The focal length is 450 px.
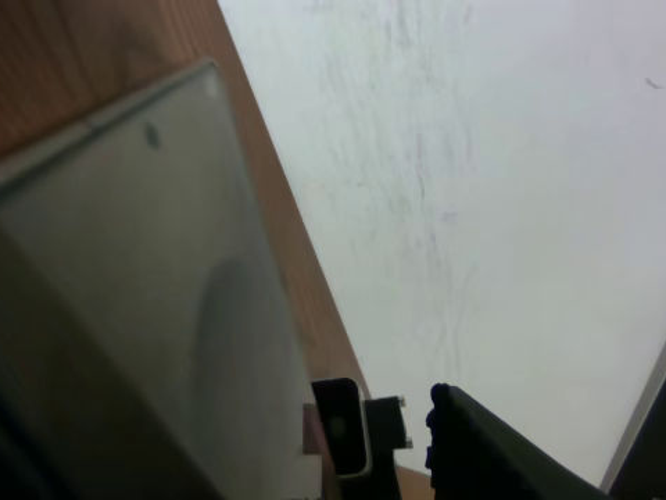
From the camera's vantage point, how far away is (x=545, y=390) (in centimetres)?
58.0

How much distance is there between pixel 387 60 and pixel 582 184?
0.570ft

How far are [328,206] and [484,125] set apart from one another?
0.581ft

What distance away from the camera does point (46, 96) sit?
23.2 centimetres

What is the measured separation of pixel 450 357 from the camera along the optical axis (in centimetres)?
60.1

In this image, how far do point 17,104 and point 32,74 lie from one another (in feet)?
0.061

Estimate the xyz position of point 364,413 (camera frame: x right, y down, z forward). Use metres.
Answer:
(0.014, 0.072, 0.201)

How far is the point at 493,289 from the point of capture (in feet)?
1.542

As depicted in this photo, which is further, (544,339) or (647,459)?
(647,459)

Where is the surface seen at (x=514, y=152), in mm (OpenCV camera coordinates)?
(137, -74, 350)

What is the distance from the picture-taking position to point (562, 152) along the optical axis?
0.337 meters

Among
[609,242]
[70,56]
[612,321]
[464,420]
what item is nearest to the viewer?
[464,420]

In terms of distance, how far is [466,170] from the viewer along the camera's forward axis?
1.231ft

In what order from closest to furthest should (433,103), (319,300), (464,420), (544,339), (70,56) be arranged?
(464,420) < (70,56) < (433,103) < (544,339) < (319,300)

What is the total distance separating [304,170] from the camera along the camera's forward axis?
0.437 meters

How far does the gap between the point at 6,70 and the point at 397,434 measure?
0.260 metres

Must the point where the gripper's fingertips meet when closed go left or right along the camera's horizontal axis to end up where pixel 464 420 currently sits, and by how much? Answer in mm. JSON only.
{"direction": "right", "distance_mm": 30}

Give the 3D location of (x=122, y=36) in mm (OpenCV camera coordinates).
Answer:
(-129, -131, 268)

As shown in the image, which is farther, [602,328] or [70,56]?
[602,328]

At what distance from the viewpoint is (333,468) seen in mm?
187

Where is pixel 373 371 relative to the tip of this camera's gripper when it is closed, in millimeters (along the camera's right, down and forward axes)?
(70, 157, 619)

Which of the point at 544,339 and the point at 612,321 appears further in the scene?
the point at 544,339

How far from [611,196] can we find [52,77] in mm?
383

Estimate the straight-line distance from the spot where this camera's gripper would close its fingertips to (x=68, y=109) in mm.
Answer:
236

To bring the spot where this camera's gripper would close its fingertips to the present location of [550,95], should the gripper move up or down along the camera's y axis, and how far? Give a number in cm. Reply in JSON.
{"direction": "up", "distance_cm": 13.8}

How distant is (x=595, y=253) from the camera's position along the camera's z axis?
39.3cm
